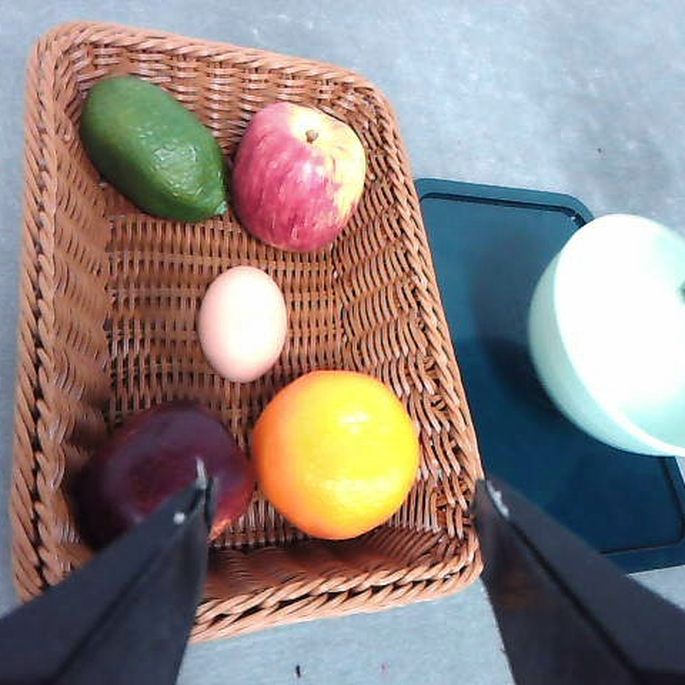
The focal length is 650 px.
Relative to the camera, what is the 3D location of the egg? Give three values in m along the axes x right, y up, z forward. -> (-0.052, 0.010, 0.311)
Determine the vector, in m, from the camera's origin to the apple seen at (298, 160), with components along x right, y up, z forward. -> (-0.026, 0.090, 0.323)
